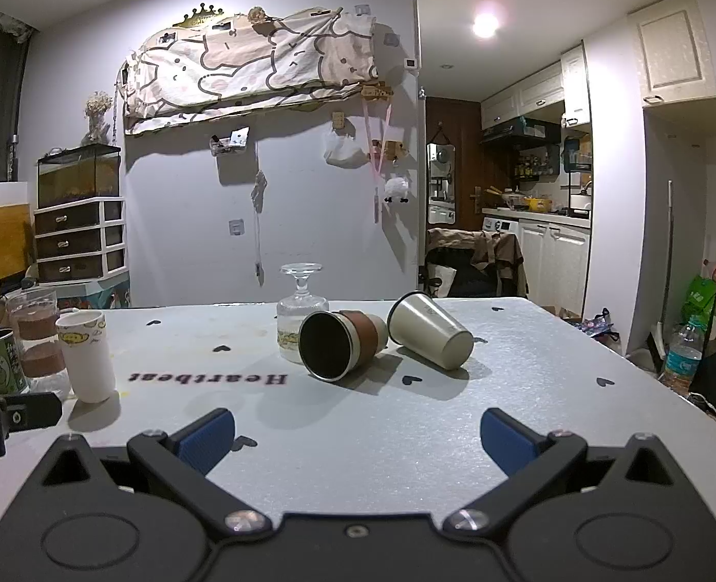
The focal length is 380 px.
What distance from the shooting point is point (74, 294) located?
102.4 cm

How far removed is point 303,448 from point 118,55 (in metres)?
1.65

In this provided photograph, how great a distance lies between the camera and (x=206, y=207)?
1.30m

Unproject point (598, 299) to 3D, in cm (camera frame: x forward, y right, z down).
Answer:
(173.6, 127.2, 2.4)

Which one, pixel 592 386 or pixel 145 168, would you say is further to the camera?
pixel 145 168

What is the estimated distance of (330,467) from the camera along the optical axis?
288 millimetres

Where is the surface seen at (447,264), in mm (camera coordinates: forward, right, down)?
(1463, 349, -104)

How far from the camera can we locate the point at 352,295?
140.7cm

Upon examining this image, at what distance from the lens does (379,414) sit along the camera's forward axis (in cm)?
36.8

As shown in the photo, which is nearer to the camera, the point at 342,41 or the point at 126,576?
the point at 126,576

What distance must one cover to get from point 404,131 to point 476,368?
104.8cm

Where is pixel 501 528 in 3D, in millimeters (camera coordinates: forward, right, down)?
(52, 24, 39)

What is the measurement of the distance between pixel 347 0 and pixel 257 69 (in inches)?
17.77

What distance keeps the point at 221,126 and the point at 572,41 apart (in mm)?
1935

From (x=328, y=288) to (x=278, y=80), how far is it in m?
0.78

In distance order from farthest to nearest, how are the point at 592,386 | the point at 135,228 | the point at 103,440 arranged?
the point at 135,228, the point at 592,386, the point at 103,440

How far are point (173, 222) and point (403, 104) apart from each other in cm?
94.3

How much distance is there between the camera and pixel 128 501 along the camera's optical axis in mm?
51

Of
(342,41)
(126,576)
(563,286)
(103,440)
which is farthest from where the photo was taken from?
(563,286)

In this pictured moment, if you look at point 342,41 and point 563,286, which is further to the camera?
point 563,286

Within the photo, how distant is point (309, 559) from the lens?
4.5 cm

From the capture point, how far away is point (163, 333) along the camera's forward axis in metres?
0.61

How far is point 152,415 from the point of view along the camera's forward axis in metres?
0.35
